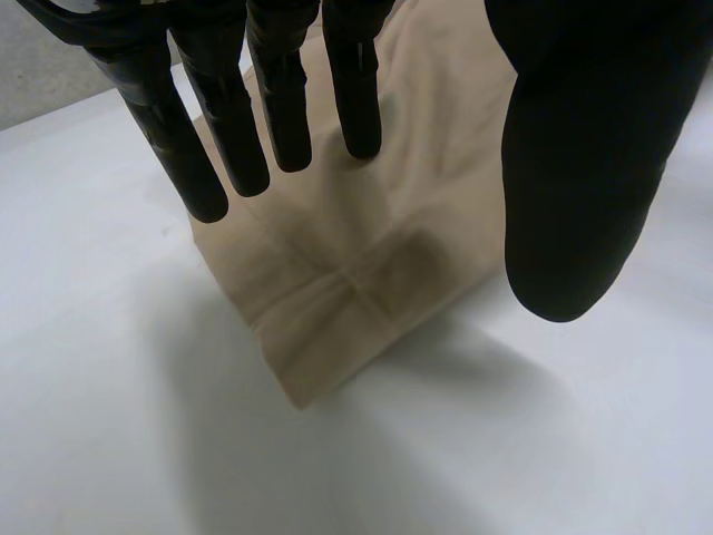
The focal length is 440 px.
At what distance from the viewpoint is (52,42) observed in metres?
0.575

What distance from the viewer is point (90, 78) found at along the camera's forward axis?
61.4cm

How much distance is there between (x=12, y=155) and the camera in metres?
0.494

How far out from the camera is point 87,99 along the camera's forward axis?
0.609 m

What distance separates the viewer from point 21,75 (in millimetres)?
568

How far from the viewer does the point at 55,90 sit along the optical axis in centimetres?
59.5

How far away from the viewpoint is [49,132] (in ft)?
1.755
